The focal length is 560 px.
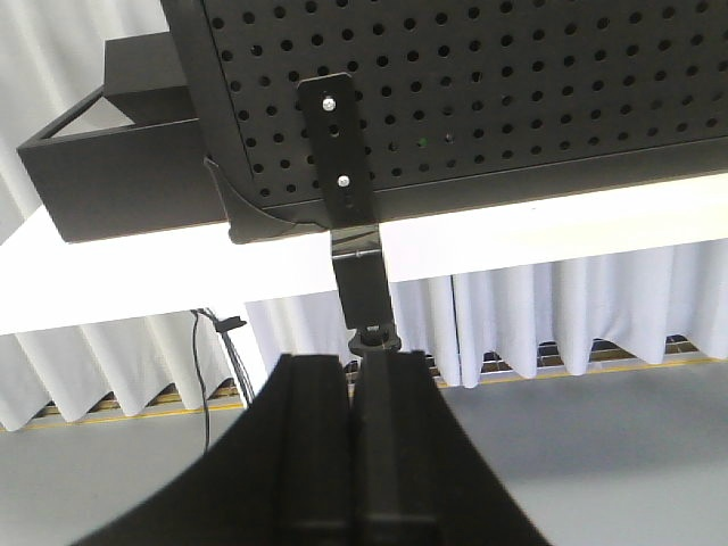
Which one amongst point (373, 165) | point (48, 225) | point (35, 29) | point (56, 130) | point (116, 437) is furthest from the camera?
point (116, 437)

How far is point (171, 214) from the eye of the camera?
1.274ft

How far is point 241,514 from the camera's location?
0.067 metres

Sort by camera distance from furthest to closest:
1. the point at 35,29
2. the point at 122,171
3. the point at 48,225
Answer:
1. the point at 35,29
2. the point at 48,225
3. the point at 122,171

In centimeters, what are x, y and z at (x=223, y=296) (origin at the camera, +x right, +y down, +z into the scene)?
(-8.0, 2.9, 35.1)

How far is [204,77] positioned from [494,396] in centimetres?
118.8

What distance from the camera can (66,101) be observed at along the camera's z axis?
41.29 inches

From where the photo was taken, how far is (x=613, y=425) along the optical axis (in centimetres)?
120.5

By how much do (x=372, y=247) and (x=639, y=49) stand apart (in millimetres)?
176

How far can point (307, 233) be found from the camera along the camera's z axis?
0.359m

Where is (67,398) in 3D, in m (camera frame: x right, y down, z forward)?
(-0.708, 0.371, 1.418)

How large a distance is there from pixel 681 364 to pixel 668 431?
209 mm

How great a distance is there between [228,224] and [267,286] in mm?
67

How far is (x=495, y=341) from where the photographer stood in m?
1.349

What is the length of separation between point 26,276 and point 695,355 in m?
1.390

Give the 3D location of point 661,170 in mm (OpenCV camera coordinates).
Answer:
(183, -48, 334)

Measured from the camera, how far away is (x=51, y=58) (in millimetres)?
1019

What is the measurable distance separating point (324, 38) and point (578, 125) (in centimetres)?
14.9

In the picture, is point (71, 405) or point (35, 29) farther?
point (71, 405)

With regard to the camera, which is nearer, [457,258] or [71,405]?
[457,258]

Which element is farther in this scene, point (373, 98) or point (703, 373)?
point (703, 373)

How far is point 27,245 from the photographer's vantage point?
0.414 meters

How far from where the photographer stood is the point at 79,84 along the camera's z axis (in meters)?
1.060
